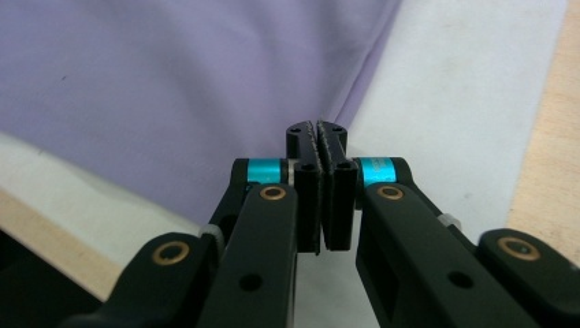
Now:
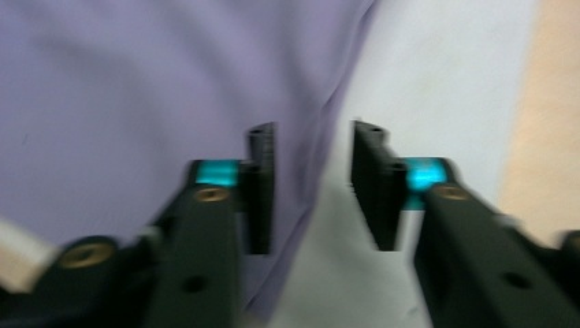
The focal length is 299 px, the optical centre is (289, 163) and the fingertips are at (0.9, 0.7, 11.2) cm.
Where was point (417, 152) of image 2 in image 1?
[433, 139]
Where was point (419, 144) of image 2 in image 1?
[439, 128]
